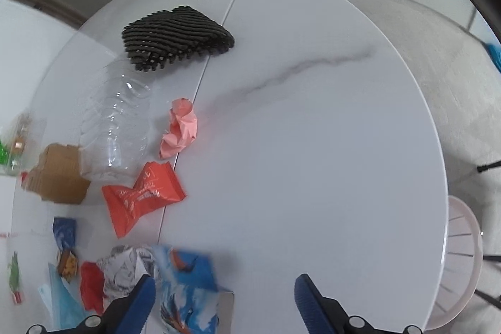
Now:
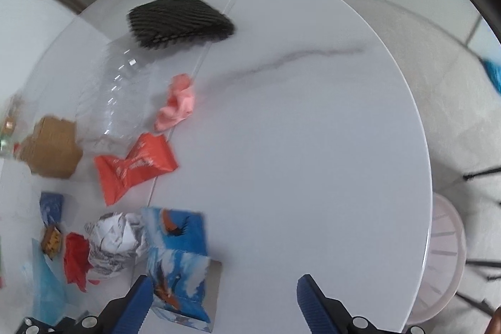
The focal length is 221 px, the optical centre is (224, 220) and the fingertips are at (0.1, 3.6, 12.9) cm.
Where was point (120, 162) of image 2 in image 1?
[127, 194]
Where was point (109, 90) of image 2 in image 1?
[110, 116]
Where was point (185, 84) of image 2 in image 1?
[186, 109]
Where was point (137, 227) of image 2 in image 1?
[148, 261]
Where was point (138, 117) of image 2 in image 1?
[142, 141]
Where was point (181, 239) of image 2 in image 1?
[192, 276]
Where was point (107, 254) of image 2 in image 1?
[122, 287]
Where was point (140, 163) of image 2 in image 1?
[148, 195]
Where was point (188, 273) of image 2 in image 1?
[200, 308]
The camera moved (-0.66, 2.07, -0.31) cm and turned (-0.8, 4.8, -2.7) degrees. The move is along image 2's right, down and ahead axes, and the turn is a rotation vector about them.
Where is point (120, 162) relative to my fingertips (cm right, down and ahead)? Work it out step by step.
Same point in image 1: (127, 194)
Lens distortion: too large to triangulate
Depth by eye ≈ 17.1 cm
Right of the camera ≈ -9.0 cm
Down from the camera ≈ -5.1 cm
From the fingertips = (right, down, depth) - fingertips = (-9.0, -5.1, 17.1) - (0.1, 3.6, 12.9) = (-9.1, -8.7, 4.2) cm
Between the fingers? no
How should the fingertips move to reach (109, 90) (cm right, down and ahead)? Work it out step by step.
Same point in image 1: (110, 116)
Lens distortion: too large to triangulate
Depth by eye ≈ 15.2 cm
Right of the camera ≈ -10.3 cm
Down from the camera ≈ -11.7 cm
From the fingertips = (right, down, depth) - fingertips = (-10.3, -11.7, 15.2) - (0.1, 3.6, 12.9) = (-10.4, -15.3, 2.3) cm
Between the fingers? no
